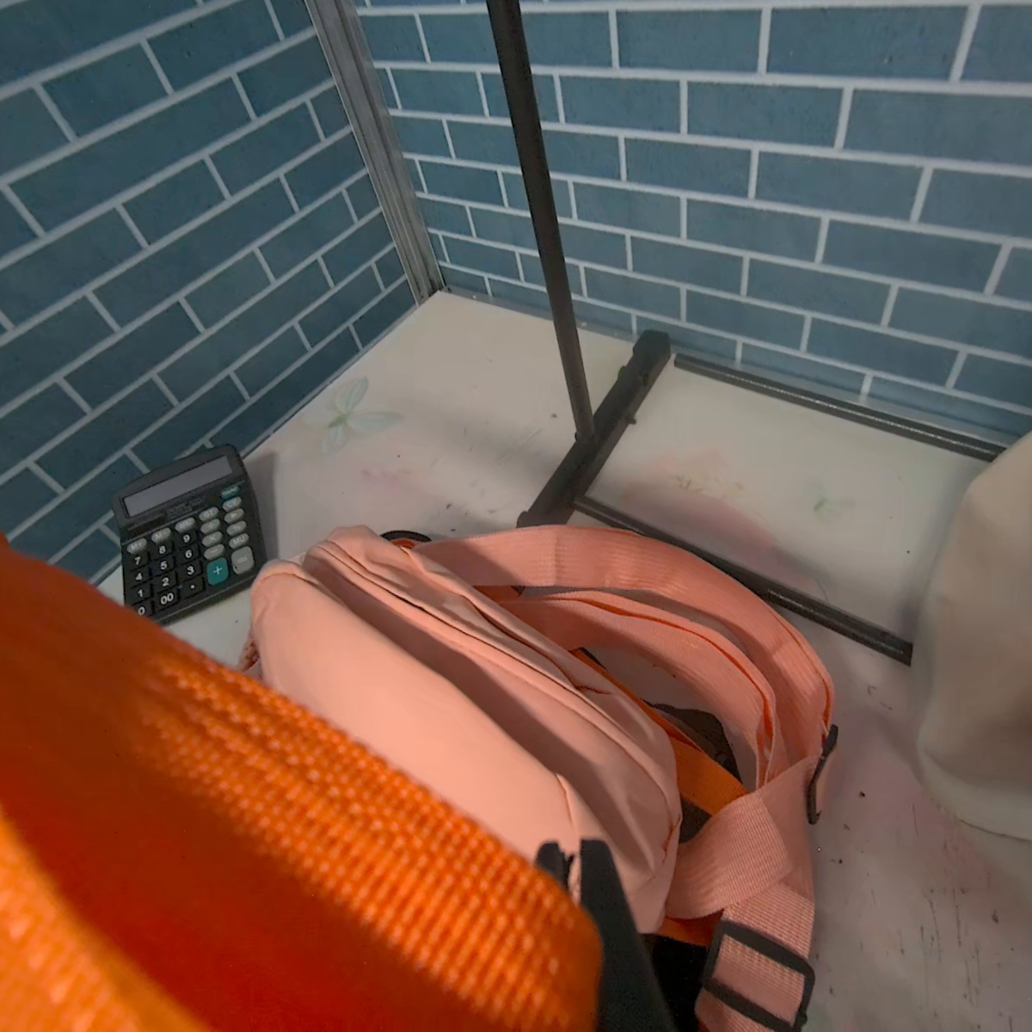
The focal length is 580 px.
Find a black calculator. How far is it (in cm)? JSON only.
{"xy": [187, 513], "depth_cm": 52.7}
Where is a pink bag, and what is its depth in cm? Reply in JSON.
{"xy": [445, 672], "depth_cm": 26.9}
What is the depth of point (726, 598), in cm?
39.2
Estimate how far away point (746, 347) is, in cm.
58.1
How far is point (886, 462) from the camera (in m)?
0.473
